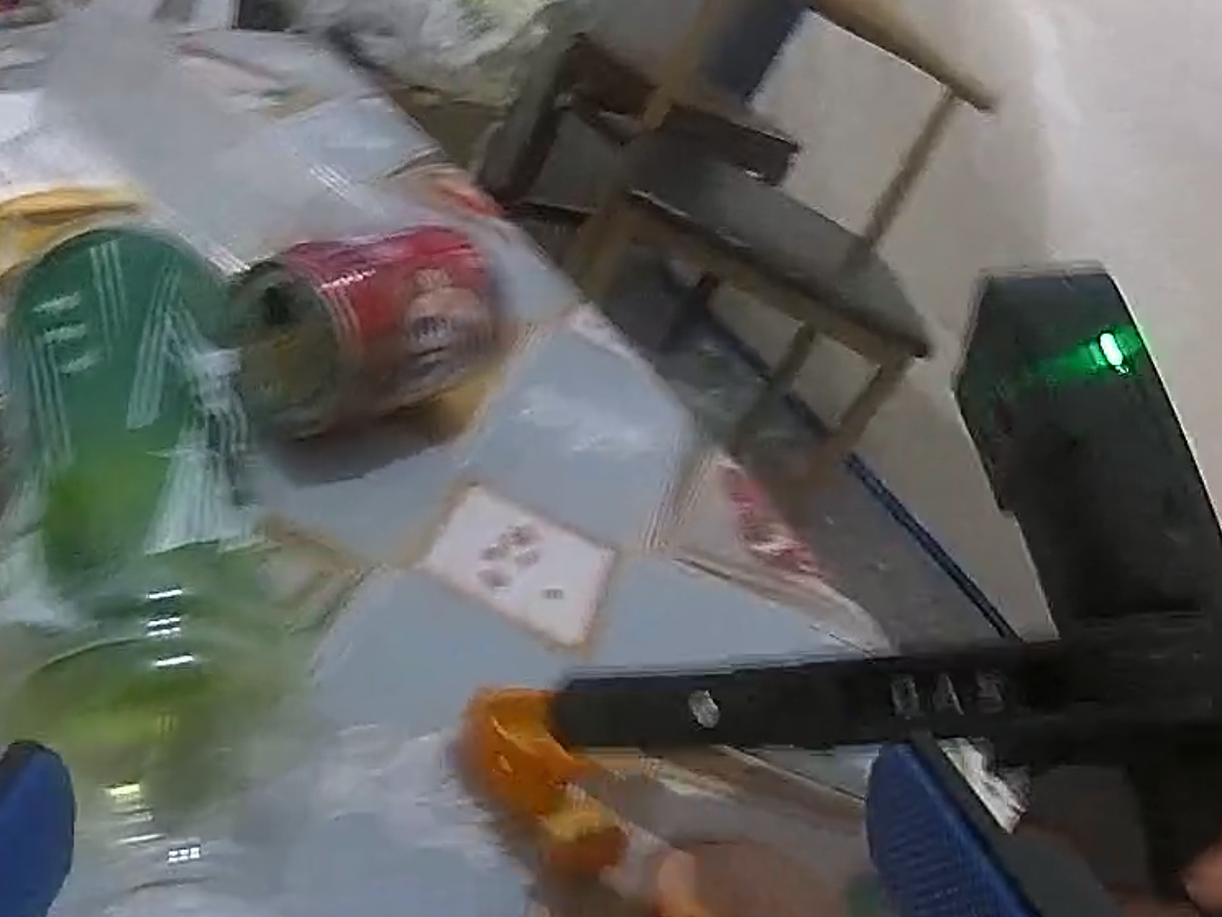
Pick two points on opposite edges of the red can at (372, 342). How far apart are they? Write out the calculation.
Real span ≈ 6.2 cm
Edges: (357, 236), (384, 422)
Span in the image = √((384 − 357)² + (422 − 236)²) = 188 px
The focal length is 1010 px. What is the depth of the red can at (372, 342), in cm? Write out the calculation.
Depth = focal length × real span / span in the image = 1010 × 6.2 / 188 = 33.3 cm
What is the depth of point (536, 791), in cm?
24.6
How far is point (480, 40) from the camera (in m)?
1.786
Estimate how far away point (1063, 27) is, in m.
1.387
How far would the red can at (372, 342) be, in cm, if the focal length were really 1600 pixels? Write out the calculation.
Depth = focal length × real span / span in the image = 1600 × 6.2 / 188 = 52.8 cm
